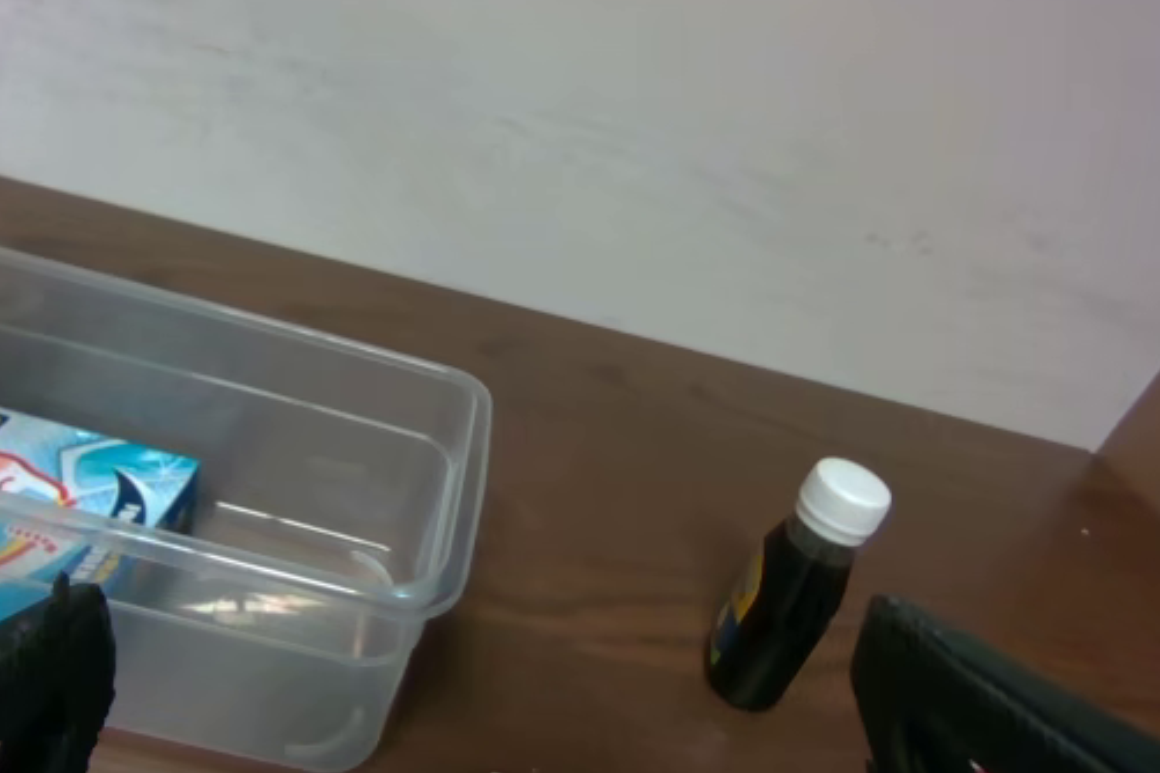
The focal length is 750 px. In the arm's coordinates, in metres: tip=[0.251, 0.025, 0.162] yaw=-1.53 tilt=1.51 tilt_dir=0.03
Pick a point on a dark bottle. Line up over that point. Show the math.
Dark bottle: pixel (774, 619)
Going straight down, the gripper lands: below the picture
Gap right in the picture ≈ 0.142 m
Gap up in the picture ≈ 0.150 m
Picture right, in the arm's axes = (cos(yaw), sin(yaw)) = (cos(-1.53), sin(-1.53)) = (0.041, -0.999)
Picture up, in the arm's axes = (-sin(yaw), cos(yaw)) = (0.999, 0.041)
Move = gap right · picture right + gap up · picture up = 0.142 · (0.041, -0.999) + 0.150 · (0.999, 0.041) = (0.156, -0.136) m
Target = tip + move = (0.251, 0.025) + (0.156, -0.136) = (0.407, -0.111) m
Distance to move = √(0.156² + (-0.136)²) = 0.207 m
Lined up already (within 0.02 m)? 0.207 ≥ 0.02, so no
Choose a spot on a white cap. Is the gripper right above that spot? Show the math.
White cap: pixel (846, 494)
Going straight down, the gripper lands: below the picture
Gap right in the picture ≈ 0.151 m
Gap up in the picture ≈ 0.158 m
Picture right, in the arm's axes = (cos(yaw), sin(yaw)) = (cos(-1.53), sin(-1.53)) = (0.041, -0.999)
Picture up, in the arm's axes = (-sin(yaw), cos(yaw)) = (0.999, 0.041)
Move = gap right · picture right + gap up · picture up = 0.151 · (0.041, -0.999) + 0.158 · (0.999, 0.041) = (0.164, -0.144) m
Target = tip + move = (0.251, 0.025) + (0.164, -0.144) = (0.415, -0.119) m
Distance to move = √(0.164² + (-0.144)²) = 0.218 m
Lined up (within 0.02 m)? 0.218 ≥ 0.02, so no
